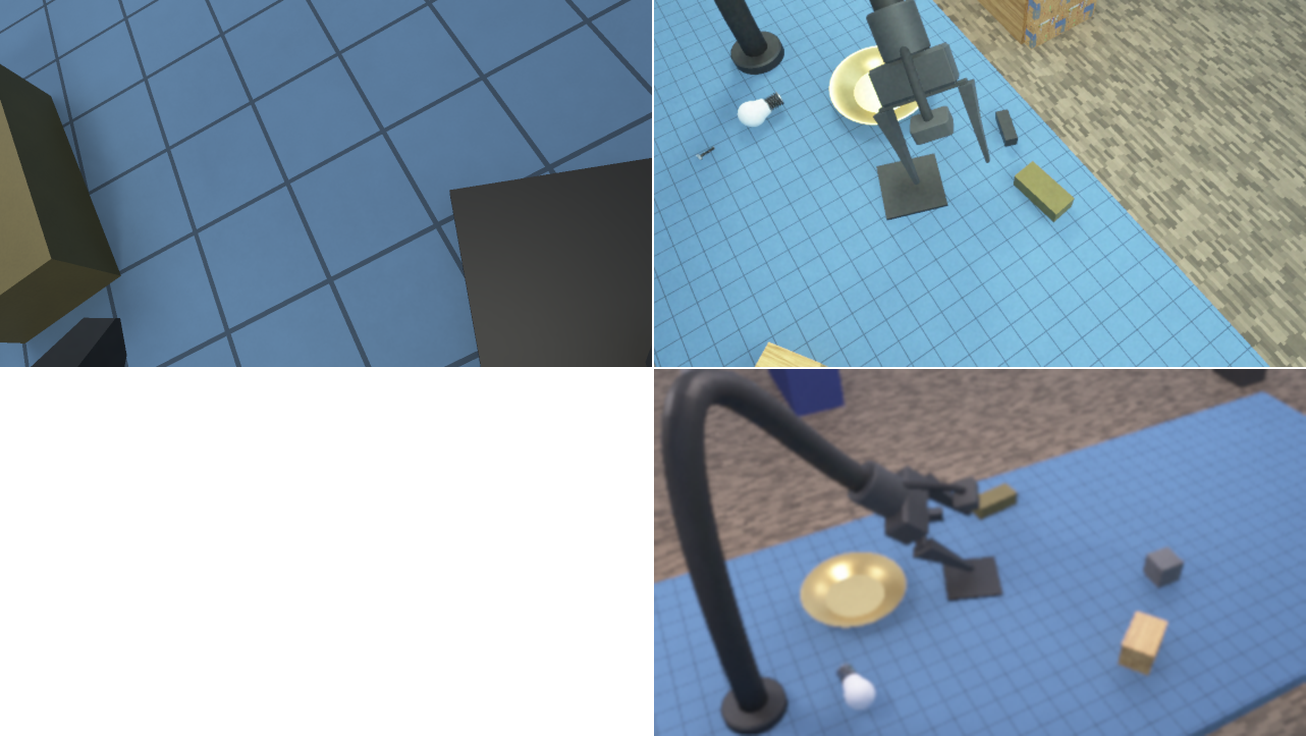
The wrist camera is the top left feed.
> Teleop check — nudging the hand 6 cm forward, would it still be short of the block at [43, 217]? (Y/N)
N
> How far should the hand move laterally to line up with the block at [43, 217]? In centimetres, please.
left: 9.5
